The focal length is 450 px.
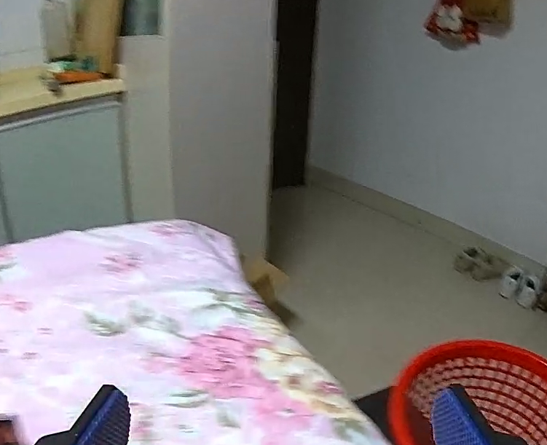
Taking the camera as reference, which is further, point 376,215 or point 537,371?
point 376,215

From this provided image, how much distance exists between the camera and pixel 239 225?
4.274 feet

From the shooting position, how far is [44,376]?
0.991ft

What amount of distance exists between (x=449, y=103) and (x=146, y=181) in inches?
57.03

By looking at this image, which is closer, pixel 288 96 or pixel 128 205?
pixel 128 205

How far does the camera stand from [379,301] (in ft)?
5.255

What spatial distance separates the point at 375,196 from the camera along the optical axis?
7.886 feet

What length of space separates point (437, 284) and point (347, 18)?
1.454 metres

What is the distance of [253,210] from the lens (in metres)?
1.315

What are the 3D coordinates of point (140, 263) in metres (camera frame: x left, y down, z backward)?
(0.141, 0.041, -0.462)

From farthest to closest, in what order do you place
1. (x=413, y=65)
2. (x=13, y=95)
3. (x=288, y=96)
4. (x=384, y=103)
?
(x=288, y=96), (x=384, y=103), (x=413, y=65), (x=13, y=95)

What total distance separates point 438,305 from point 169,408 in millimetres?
1496

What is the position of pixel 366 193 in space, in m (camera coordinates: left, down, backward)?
(-0.512, -0.166, -2.445)

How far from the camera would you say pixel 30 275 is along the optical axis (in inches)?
16.53

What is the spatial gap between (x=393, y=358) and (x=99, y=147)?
1088 mm

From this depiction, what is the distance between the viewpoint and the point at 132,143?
4.011ft

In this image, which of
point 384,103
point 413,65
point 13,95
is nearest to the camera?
point 13,95

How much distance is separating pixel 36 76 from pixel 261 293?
1117mm

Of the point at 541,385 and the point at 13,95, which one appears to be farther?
the point at 13,95

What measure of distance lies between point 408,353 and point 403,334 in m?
0.093

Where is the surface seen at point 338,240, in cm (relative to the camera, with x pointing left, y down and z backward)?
(-29.6, 8.1, -203.9)

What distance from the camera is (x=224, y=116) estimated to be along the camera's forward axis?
1135 millimetres

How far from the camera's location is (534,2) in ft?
4.829
